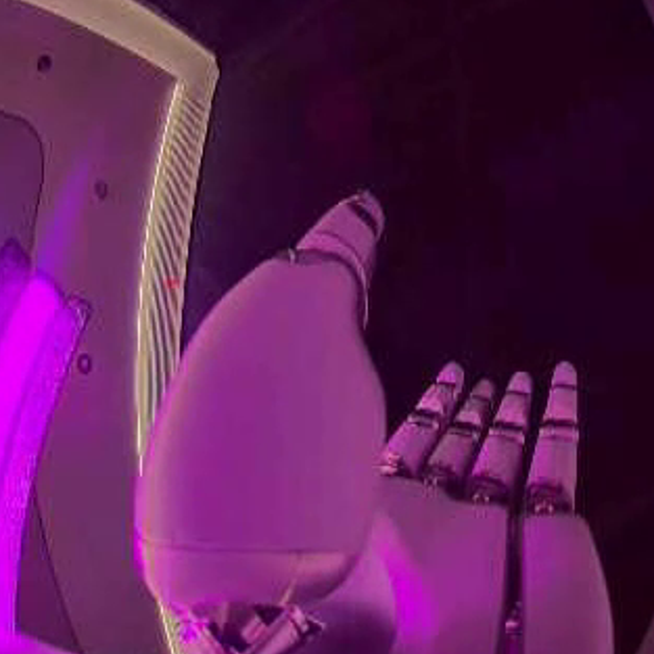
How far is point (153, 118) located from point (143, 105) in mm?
93

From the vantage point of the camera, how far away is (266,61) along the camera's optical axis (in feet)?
3.416

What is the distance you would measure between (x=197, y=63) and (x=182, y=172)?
623 mm

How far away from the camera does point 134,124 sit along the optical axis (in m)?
1.248

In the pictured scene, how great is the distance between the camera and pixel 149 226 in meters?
1.341

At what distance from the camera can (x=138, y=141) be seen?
127.7 cm

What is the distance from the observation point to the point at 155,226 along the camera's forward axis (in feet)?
4.416

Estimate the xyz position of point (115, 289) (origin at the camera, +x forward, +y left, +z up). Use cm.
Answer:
(123.0, 108.6, 13.8)

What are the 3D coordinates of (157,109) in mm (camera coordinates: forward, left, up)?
(1330, 1036, 1004)

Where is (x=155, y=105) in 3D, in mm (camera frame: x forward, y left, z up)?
(1317, 1049, 1022)

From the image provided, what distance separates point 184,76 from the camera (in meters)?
1.358

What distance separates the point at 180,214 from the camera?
1.385m

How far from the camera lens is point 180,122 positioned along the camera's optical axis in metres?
1.370

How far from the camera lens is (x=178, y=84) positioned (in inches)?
53.58
